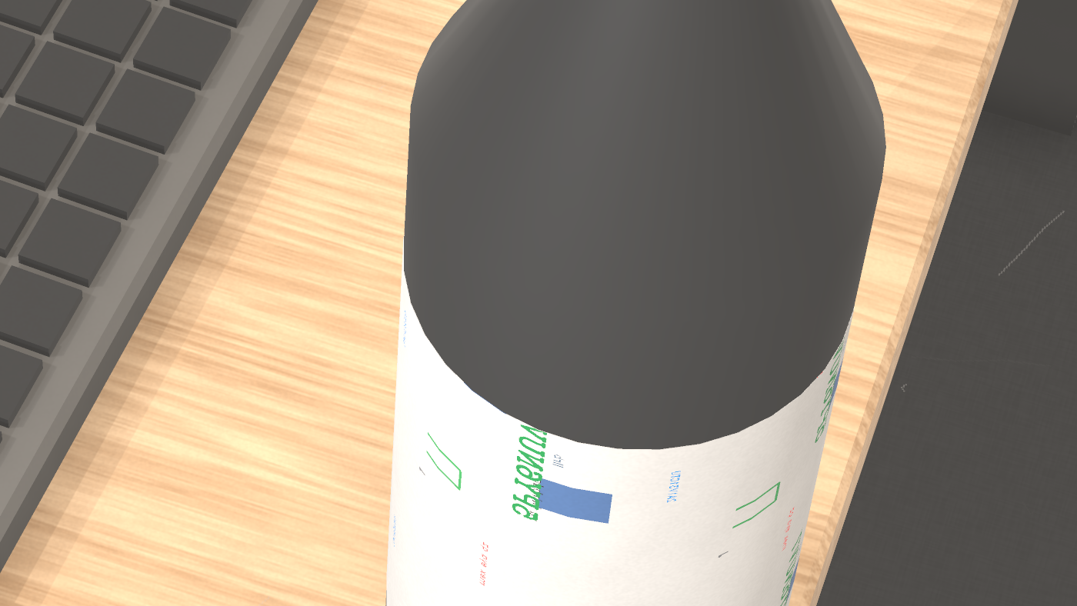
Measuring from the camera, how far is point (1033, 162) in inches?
66.82

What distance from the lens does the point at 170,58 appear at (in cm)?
82.0

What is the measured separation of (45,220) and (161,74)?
0.05m

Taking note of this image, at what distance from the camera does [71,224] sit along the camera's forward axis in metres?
0.79

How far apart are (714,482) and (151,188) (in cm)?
21.8

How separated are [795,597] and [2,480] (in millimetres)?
162

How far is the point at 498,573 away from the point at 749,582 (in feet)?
0.15

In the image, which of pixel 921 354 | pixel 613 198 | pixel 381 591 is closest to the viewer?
pixel 613 198

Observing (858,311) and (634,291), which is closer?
(634,291)

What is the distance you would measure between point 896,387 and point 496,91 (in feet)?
3.48

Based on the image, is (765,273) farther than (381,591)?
No

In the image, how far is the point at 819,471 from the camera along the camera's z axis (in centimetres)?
78.9

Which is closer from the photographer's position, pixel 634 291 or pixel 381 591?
pixel 634 291

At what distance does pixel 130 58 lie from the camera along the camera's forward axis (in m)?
0.82

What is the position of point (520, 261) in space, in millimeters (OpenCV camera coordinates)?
(-3, -6, 581)

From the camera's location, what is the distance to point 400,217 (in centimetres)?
82.0

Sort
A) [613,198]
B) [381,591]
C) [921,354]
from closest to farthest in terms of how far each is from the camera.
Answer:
[613,198]
[381,591]
[921,354]

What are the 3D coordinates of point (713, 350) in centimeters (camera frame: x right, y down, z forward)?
(2.7, 0.7, 58.9)

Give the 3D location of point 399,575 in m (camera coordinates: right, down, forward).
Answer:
(-0.025, 0.050, 0.692)

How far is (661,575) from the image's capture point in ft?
2.11

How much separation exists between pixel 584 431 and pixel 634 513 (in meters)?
0.03

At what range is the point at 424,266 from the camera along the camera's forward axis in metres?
0.61

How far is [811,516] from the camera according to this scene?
782 mm
